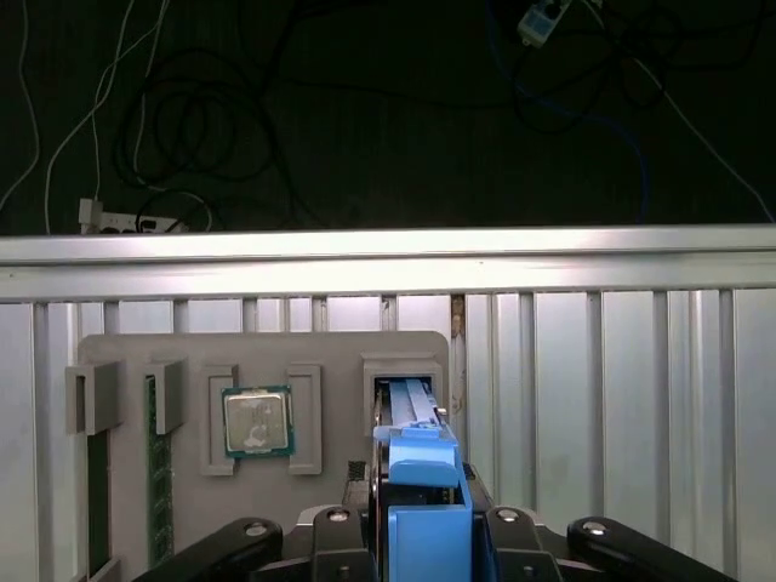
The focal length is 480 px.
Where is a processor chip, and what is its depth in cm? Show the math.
Position in the image: (257, 412)
Edges: (256, 388), (259, 455)
Apparent size = √((259 - 256)² + (455 - 388)²) = 67 px
True size ≈ 3.6 cm
Depth = focal length · true size / apparent size = 480 · 3.6 / 67 = 25.8 cm
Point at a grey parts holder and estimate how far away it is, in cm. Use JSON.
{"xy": [330, 370], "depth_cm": 26.5}
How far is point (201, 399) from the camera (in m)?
0.257
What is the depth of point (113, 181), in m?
1.106
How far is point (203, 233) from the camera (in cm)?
27.5
